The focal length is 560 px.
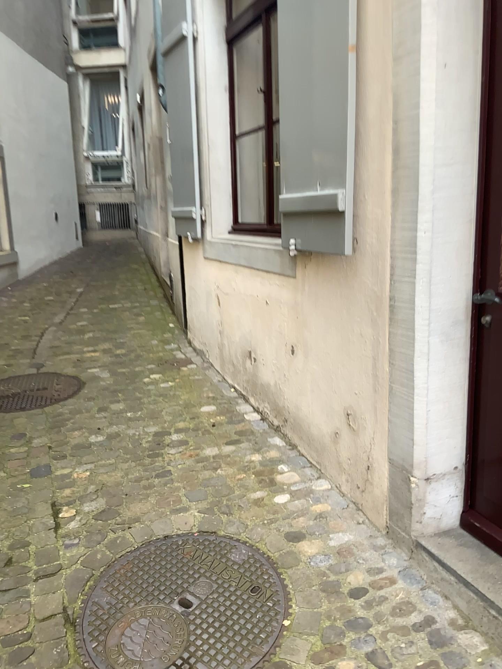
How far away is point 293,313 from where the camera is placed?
271 centimetres

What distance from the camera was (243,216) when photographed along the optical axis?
4125mm

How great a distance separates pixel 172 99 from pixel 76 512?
2.84 meters

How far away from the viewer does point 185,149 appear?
393 cm

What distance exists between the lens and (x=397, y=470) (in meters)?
2.07

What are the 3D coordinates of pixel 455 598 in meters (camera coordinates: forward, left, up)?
(1.84, -0.68, -0.90)

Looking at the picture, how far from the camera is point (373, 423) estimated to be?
217 cm

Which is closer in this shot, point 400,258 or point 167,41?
point 400,258

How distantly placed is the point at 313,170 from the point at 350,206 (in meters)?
0.33

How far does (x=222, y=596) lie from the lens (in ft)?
6.31

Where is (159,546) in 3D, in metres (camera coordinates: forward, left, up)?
(2.17, 0.35, -0.85)

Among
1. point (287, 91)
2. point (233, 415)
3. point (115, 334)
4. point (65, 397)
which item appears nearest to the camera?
point (287, 91)

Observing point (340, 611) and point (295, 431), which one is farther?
point (295, 431)

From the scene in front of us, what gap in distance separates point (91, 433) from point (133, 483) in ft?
1.95

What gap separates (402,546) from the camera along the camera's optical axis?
211 centimetres

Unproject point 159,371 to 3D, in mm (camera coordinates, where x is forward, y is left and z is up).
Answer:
(3951, 641, -312)

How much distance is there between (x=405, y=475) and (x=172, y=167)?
287 centimetres

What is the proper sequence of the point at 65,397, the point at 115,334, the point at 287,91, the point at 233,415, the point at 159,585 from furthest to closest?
the point at 115,334 > the point at 65,397 > the point at 233,415 > the point at 287,91 > the point at 159,585

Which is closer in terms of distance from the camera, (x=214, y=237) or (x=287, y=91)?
(x=287, y=91)

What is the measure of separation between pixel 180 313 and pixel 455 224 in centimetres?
339

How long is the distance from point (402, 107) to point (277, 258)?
1.11 meters

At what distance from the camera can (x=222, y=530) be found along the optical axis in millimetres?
2252

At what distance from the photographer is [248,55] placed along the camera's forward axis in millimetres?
3852
